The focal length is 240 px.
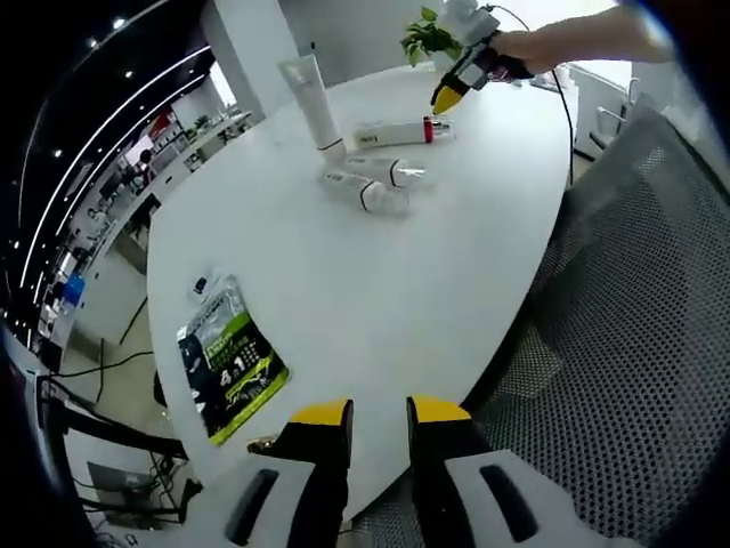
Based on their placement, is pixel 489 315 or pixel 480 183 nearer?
pixel 489 315

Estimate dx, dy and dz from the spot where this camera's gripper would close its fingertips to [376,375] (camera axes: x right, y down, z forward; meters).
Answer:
(0.003, 0.010, 0.035)

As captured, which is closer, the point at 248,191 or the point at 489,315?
the point at 489,315

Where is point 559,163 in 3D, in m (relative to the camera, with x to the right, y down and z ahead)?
(0.270, -0.183, 0.242)

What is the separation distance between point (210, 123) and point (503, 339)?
557.1 cm

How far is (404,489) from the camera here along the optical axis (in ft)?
0.370

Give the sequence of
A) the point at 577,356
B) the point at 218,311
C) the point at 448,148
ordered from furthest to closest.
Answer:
the point at 448,148
the point at 218,311
the point at 577,356

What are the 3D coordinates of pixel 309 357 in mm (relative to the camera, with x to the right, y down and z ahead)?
(-52, 54, 178)

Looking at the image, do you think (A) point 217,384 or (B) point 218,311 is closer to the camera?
(A) point 217,384

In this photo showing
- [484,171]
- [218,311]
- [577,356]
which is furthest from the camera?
[484,171]

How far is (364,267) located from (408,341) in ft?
0.260

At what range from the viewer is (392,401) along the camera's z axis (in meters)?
0.147

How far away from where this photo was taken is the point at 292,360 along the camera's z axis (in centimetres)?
18.0

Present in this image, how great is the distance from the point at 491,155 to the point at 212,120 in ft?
17.934

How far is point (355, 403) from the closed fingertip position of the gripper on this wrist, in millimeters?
42

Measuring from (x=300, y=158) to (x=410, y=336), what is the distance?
39.7cm

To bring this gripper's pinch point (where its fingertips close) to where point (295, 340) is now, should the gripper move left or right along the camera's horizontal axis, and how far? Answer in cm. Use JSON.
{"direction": "left", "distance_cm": 6.4}

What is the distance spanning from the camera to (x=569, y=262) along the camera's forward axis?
16.4cm

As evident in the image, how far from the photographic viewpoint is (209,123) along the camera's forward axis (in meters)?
3.071

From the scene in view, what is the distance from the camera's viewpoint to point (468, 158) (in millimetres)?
277

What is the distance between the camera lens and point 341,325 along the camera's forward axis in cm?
18.7

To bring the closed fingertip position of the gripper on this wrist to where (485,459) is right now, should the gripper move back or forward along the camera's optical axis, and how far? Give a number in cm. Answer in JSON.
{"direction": "back", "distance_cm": 7.0}

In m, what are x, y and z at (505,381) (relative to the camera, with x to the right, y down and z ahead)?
(0.087, 0.063, 0.136)

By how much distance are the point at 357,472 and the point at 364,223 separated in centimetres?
22.3

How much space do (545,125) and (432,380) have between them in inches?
21.22

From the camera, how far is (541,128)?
31.1 cm

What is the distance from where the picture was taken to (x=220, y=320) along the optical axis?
0.717ft
